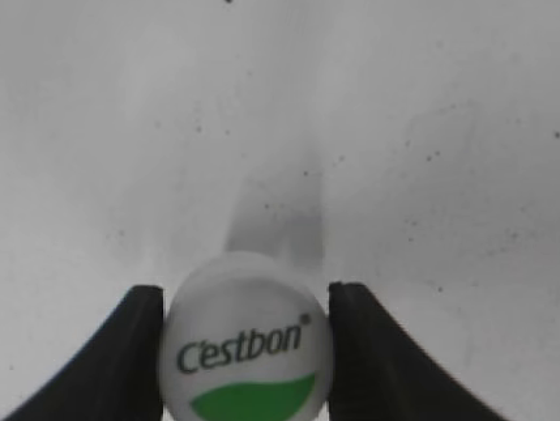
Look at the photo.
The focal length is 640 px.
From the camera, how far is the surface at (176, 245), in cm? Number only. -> 12.2
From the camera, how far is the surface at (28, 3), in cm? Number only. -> 11.0
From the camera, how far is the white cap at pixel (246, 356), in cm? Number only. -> 10.4
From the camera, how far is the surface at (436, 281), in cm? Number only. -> 12.5
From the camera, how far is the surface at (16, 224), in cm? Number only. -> 12.1
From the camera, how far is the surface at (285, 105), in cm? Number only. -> 11.6
